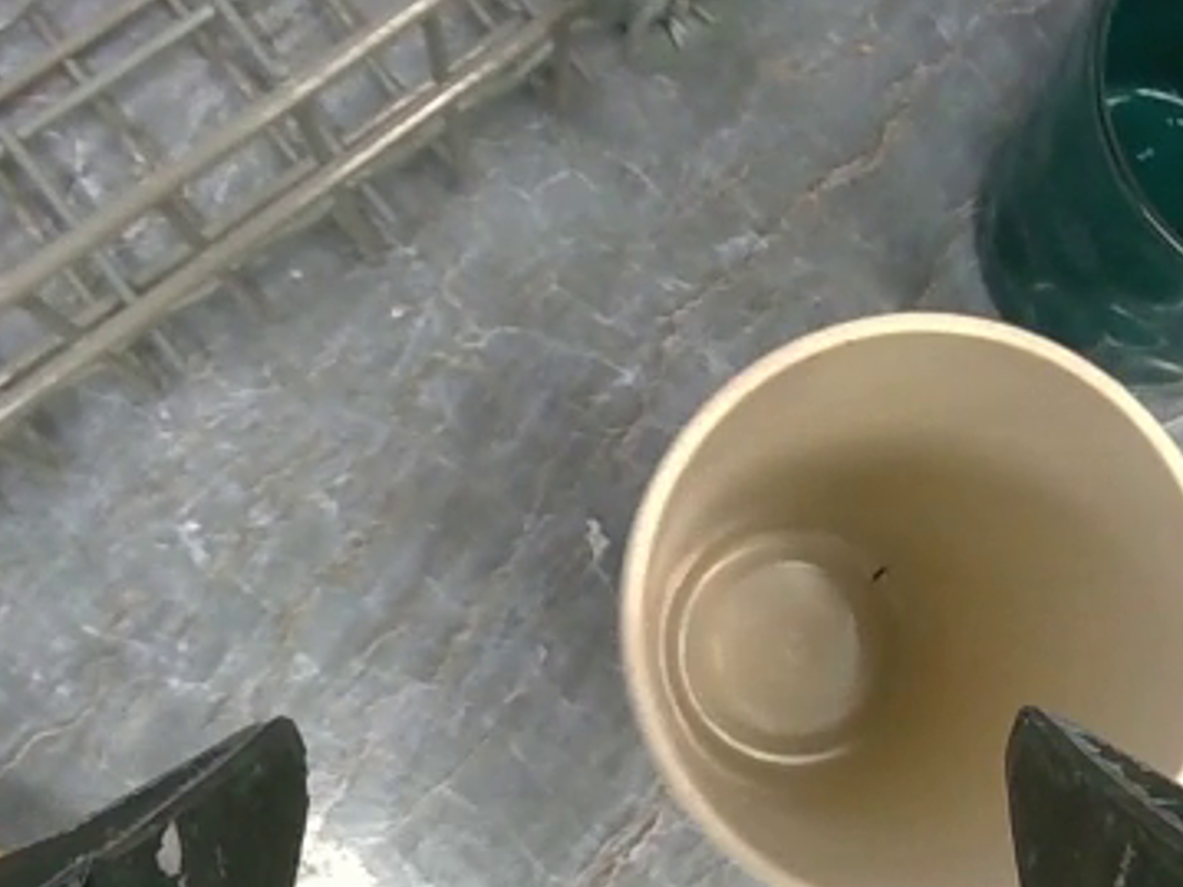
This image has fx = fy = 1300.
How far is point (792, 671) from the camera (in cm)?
30.6
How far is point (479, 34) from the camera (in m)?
0.316
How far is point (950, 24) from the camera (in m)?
0.323
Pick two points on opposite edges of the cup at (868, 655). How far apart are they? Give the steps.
Real size ~ 8.6 cm
Endpoints: (683, 806), (1154, 424)
Size in pixels = sqrt((1154 - 683)**2 + (806 - 424)**2) = 606 px
